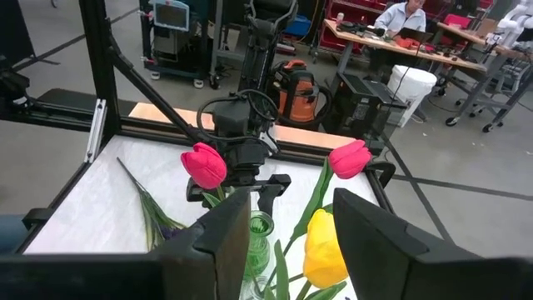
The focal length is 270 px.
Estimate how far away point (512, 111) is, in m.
4.25
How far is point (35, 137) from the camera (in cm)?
179.4
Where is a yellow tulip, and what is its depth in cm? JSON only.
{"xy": [325, 267], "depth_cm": 19.0}
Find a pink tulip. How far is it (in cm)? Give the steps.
Location: (204, 163)
Edges: (193, 150), (219, 184)
Span in the image = sqrt((219 - 193)**2 + (184 - 150)**2) = 43 px
Real span ~ 4.2 cm
Distance = focal length * real span / span in the image = 270 * 4.2 / 43 = 26.4 cm
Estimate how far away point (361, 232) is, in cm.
8.1
